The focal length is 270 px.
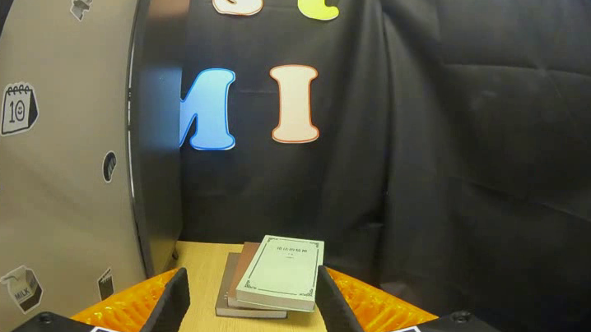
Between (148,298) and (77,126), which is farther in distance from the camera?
(77,126)

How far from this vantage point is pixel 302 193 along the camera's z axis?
2.967 feet

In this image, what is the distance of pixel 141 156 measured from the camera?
34.7 centimetres

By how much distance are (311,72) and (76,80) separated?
768mm

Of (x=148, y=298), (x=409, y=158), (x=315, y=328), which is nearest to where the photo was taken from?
(x=148, y=298)

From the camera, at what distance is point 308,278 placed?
0.506 meters

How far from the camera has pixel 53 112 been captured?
0.531 feet

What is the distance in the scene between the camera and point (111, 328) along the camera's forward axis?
0.207 feet

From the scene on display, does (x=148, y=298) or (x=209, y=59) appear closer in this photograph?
(x=148, y=298)

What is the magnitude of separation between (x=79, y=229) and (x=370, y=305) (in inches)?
11.88

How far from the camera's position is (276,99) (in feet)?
2.777

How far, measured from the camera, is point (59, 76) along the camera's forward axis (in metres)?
0.159

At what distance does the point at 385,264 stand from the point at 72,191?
2.798ft

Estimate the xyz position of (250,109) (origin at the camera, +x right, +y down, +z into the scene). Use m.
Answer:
(-0.145, -0.212, 0.836)

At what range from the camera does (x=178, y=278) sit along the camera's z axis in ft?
0.397

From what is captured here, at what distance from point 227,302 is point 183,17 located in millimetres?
795

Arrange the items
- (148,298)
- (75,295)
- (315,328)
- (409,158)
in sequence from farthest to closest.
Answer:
(409,158) > (315,328) > (75,295) > (148,298)

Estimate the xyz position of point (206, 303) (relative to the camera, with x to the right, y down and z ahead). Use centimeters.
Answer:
(-20.1, 38.3, 52.4)

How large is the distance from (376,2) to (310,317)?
1200mm

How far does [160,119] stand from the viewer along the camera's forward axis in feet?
1.462

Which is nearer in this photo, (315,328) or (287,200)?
(315,328)

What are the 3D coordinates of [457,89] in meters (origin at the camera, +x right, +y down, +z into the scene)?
(0.466, -0.237, 0.607)

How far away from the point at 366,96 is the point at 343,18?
0.368 meters
